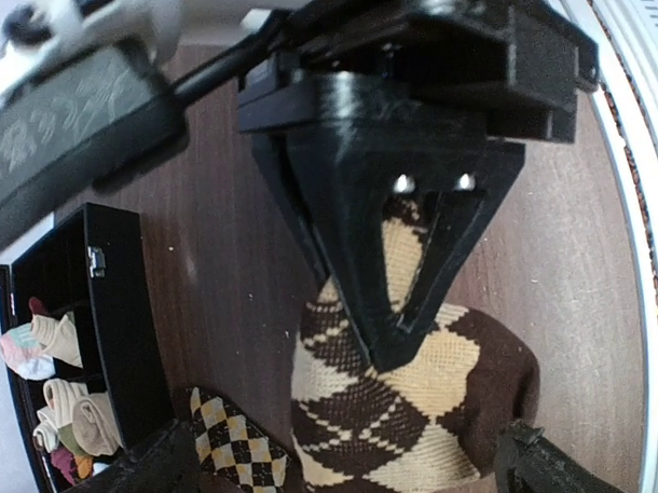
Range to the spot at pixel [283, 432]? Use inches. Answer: Maybe 12 in.
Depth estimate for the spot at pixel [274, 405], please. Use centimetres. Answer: The camera is 30 cm from the spot at pixel [274, 405].
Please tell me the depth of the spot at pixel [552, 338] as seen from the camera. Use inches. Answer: I'd estimate 9 in.
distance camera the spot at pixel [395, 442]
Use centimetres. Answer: The spot at pixel [395, 442] sits about 10 cm away.
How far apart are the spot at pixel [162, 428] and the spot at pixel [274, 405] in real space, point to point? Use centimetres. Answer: Roughly 13 cm.
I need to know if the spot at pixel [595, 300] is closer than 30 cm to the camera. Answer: yes
